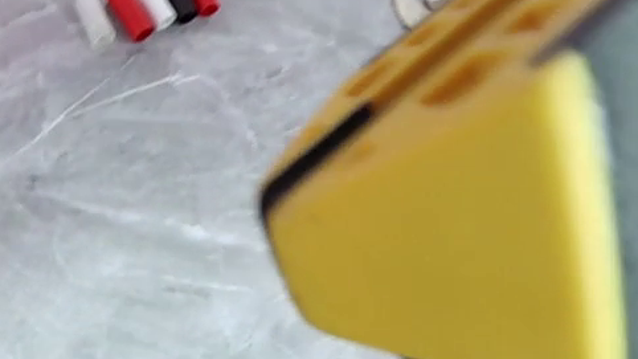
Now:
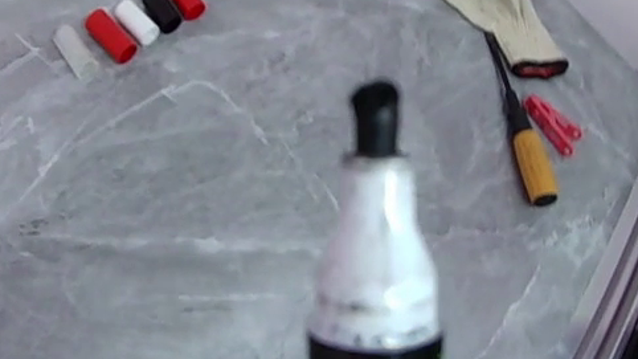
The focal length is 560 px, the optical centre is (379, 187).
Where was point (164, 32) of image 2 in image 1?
[179, 22]
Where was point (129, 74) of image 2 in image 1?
[140, 54]
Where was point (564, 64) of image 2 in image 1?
hidden
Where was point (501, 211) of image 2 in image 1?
hidden
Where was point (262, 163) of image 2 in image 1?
[250, 166]
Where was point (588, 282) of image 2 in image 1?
hidden
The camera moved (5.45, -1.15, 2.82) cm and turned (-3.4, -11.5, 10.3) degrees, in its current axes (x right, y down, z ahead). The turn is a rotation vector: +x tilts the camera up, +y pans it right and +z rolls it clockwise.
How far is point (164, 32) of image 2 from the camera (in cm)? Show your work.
Same point in image 1: (179, 22)
Lens distortion: too large to triangulate
Estimated depth: about 32.6 cm
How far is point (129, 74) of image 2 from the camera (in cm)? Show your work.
Same point in image 1: (140, 54)
Lens distortion: too large to triangulate
Estimated depth: about 30.7 cm
